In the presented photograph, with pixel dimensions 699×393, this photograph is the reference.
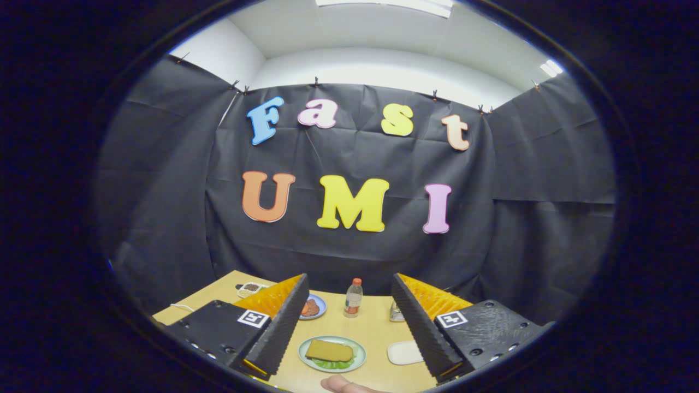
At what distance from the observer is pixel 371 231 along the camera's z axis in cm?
90.1

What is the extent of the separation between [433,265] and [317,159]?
956 millimetres

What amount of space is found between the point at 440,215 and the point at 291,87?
4.432 feet

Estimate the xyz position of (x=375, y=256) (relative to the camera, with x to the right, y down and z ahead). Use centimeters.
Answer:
(11.3, 34.8, 89.0)

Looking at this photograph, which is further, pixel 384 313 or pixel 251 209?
pixel 251 209

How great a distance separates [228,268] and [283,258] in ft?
1.406

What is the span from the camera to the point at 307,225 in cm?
89.1

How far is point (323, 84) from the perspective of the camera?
0.913 metres

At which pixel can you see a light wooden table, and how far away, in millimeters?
[377, 322], 540 millimeters

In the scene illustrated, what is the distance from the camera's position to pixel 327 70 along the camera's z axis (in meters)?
0.915

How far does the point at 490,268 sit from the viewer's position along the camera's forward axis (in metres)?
0.742

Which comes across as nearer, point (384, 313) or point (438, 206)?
point (384, 313)

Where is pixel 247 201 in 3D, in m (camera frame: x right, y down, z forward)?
(-0.602, 0.008, 0.859)

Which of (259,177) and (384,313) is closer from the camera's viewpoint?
(384,313)

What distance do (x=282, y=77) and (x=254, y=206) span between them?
1.109m

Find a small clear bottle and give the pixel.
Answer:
(353,297)

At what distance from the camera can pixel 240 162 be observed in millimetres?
872

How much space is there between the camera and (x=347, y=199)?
0.905 metres

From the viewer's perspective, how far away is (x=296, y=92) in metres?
0.914
